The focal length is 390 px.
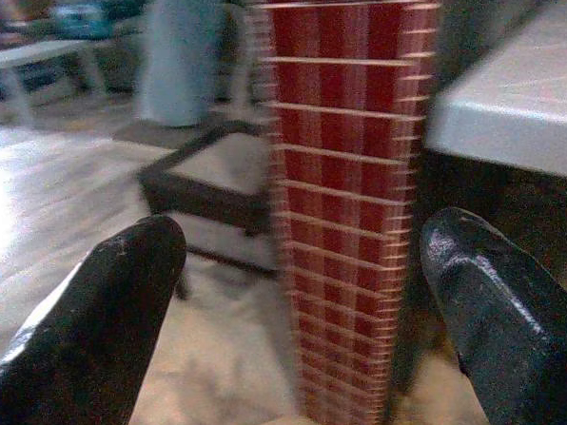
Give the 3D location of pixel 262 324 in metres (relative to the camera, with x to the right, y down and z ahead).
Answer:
(-0.056, 0.289, 1.003)

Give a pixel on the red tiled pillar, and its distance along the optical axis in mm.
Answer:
[346, 178], 372 mm

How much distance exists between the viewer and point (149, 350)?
7.9 centimetres

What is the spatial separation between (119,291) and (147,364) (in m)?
0.022

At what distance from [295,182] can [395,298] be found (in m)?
0.175

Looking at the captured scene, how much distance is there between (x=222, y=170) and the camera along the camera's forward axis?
912mm

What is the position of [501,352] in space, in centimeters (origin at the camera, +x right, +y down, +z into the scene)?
(3.8, 2.4, 6.8)

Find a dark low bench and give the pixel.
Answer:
[214,184]

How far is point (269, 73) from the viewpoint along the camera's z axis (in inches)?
13.65

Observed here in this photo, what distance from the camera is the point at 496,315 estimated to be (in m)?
0.069

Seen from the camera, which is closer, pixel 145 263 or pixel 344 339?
pixel 145 263

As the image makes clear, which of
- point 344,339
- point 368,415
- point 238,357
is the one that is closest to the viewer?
point 344,339

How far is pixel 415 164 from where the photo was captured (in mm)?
340

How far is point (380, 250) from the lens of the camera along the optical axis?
40.5 cm

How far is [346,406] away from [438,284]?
644mm

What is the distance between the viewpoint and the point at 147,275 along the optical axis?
79 millimetres

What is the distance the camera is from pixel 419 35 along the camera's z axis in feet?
0.899

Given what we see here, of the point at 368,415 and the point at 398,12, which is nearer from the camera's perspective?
the point at 398,12

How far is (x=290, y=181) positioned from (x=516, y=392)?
352mm
